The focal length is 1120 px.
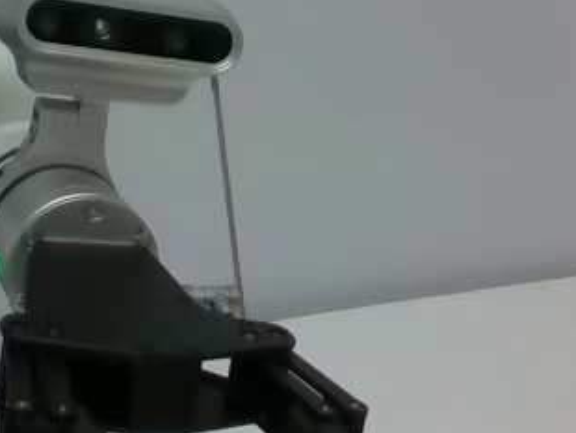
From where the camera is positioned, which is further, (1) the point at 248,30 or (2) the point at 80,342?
(1) the point at 248,30

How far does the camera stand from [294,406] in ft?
1.200

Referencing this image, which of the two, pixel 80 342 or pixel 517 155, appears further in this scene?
pixel 517 155

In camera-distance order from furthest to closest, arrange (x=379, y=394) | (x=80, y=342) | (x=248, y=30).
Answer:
(x=248, y=30) → (x=379, y=394) → (x=80, y=342)

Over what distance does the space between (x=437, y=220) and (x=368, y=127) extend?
90mm

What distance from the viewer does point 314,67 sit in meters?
0.812

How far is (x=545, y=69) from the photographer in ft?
2.788

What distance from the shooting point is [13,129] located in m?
0.487

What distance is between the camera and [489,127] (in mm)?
851

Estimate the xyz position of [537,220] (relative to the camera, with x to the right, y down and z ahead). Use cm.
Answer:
(18.7, 0.2, 87.5)

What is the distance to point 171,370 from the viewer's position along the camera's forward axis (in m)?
0.347

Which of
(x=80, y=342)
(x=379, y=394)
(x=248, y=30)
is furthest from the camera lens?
(x=248, y=30)

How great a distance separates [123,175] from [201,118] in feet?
0.229

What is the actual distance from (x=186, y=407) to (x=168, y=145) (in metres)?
0.462

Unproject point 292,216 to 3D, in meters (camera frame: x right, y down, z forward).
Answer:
(0.003, 0.000, 0.833)

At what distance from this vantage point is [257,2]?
2.601 ft

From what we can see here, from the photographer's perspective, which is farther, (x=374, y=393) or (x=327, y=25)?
(x=327, y=25)

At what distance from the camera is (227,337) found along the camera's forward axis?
0.362 meters

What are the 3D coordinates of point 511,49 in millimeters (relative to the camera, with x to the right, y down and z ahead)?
(163, -123, 841)

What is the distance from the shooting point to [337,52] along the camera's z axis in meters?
0.813

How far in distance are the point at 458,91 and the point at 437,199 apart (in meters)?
0.082

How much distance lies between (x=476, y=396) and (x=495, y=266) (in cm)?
20.1

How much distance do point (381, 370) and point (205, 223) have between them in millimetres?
170
